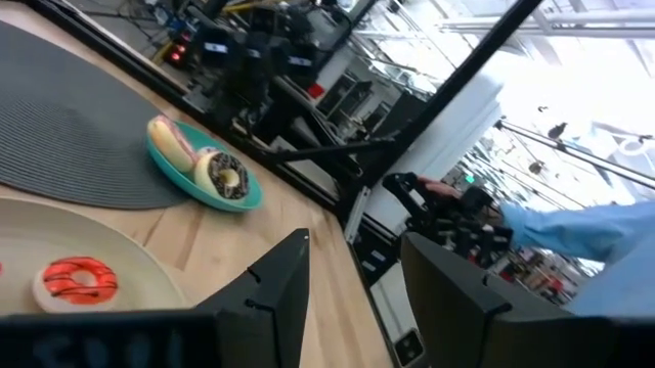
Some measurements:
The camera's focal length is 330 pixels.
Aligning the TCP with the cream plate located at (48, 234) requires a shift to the left.
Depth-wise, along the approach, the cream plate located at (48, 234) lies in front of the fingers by 12.5 centimetres.
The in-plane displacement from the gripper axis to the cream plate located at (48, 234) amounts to 22.5 centimetres to the left and 6.4 centimetres down.
